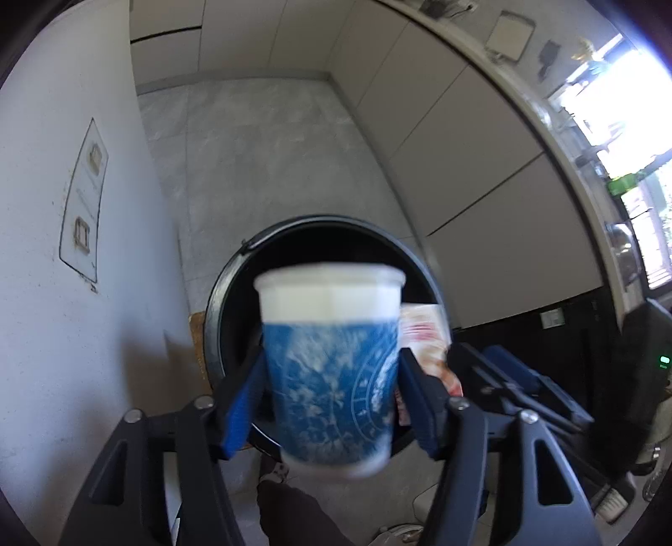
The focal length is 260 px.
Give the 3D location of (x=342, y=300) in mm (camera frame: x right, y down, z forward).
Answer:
(5, 5, 89)

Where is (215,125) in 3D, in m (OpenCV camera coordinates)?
(-0.558, -0.789, 0.994)

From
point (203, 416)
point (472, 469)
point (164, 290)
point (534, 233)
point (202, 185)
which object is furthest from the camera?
point (202, 185)

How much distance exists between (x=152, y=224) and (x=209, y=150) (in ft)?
2.394

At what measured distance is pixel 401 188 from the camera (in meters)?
1.142

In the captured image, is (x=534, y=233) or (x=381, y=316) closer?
(x=381, y=316)

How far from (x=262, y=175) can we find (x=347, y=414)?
108.4 centimetres

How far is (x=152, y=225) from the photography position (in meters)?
0.425

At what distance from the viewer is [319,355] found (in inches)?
3.58

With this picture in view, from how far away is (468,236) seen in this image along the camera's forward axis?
0.857 metres

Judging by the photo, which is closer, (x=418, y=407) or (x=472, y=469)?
(x=472, y=469)

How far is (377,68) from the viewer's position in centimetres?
93.1

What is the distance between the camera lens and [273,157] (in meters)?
1.043

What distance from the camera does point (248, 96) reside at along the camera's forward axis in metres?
1.111

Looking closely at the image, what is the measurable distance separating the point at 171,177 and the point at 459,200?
1170 millimetres

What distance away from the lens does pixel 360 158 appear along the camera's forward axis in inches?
47.33

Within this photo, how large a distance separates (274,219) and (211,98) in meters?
0.913
